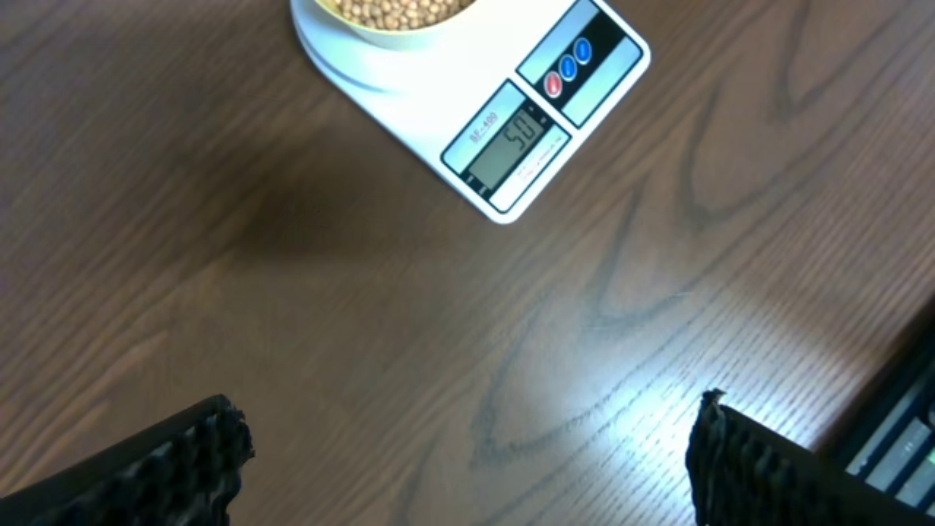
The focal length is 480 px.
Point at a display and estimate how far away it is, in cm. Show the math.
Location: (520, 132)
Edges: (479, 180), (533, 118)
Span in the image = √((533 − 479)² + (180 − 118)²) = 82 px
Real span ≈ 5.2 cm
Depth = focal length × real span ÷ span in the image = 480 × 5.2 ÷ 82 = 30.4 cm
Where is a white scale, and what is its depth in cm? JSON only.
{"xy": [494, 100], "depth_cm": 29.6}
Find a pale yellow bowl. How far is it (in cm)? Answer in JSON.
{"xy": [411, 38], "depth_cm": 25.1}
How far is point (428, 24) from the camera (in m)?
0.272
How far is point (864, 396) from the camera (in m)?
0.308
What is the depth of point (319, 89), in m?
0.319
